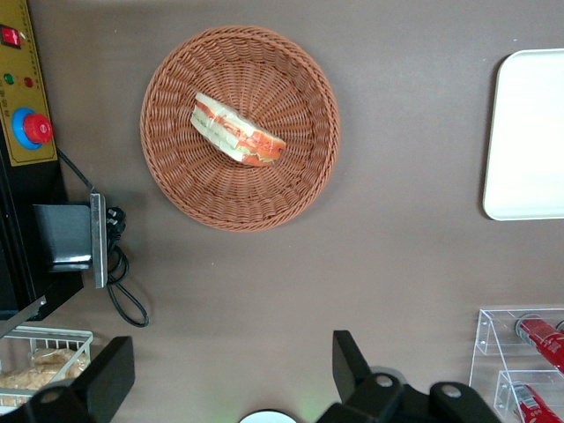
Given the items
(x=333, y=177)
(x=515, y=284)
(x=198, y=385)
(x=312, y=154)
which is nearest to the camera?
(x=312, y=154)

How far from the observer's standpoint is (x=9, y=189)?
44.5 centimetres

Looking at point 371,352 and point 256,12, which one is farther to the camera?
point 371,352

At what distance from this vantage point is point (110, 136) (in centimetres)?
55.8

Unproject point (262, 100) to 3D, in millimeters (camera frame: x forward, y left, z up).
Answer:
(533, 35, 180)

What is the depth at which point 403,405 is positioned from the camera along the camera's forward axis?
0.097 m

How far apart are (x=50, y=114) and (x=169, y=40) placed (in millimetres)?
229

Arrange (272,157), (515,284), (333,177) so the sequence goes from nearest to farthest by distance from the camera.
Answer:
1. (272,157)
2. (333,177)
3. (515,284)

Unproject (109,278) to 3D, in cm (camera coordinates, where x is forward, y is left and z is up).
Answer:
(59.8, 30.7, -10.9)

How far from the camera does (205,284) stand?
0.620 metres

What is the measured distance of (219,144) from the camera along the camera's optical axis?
0.460 meters

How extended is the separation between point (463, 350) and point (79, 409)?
27.99 inches

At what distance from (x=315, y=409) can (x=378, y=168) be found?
49.0cm

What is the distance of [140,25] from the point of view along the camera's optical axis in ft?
1.701

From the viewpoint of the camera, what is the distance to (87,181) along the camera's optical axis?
568 mm

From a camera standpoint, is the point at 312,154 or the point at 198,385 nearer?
the point at 312,154

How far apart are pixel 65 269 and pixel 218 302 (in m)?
0.251

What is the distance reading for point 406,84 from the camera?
534 millimetres

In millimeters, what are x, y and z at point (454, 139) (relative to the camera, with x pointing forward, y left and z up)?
(553, -276, 124)

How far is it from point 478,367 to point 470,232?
10.95 inches

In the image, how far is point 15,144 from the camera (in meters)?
0.460

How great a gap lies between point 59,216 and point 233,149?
285 mm

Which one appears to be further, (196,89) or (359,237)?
(359,237)
